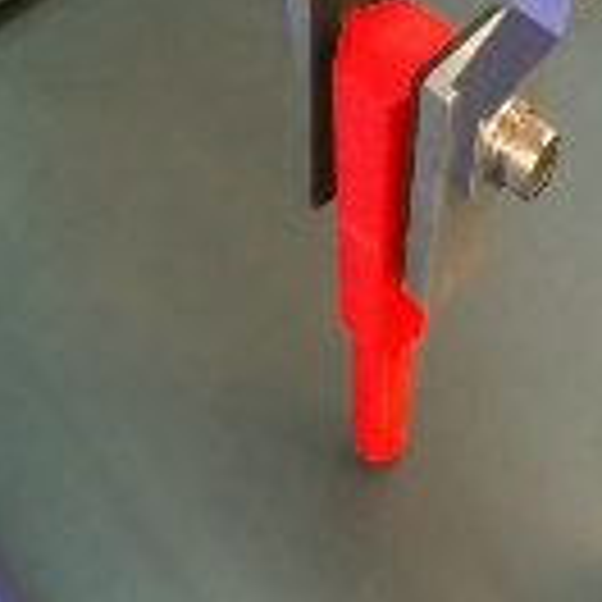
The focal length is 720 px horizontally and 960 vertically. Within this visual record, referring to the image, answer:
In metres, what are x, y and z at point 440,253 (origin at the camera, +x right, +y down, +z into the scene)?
(0.027, -0.007, 0.136)

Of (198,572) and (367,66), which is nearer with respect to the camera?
(367,66)

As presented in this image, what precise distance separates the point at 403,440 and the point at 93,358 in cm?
9.6

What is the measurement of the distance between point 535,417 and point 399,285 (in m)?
0.074

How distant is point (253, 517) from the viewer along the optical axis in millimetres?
195

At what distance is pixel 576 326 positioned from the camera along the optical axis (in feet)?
0.726

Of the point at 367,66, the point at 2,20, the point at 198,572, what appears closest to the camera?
the point at 367,66

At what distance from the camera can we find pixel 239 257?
237 mm

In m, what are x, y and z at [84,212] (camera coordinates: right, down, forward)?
(-0.073, -0.022, 0.248)

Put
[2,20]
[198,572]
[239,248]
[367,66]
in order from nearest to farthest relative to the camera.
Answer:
[367,66] < [198,572] < [239,248] < [2,20]

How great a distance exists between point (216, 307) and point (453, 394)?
0.251 feet

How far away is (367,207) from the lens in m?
0.144

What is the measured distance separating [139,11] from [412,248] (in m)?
0.199

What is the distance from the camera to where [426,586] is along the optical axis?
7.27 inches

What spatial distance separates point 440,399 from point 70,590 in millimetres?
110

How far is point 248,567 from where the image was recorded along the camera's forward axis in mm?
189

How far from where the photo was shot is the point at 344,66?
13.6 cm

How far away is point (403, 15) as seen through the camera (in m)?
0.142

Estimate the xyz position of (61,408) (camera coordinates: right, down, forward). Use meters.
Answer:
(-0.070, 0.024, 0.212)

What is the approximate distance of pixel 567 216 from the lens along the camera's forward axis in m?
0.242

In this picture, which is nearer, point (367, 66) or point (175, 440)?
point (367, 66)

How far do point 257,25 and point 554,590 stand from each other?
7.74 inches

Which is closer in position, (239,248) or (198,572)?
(198,572)
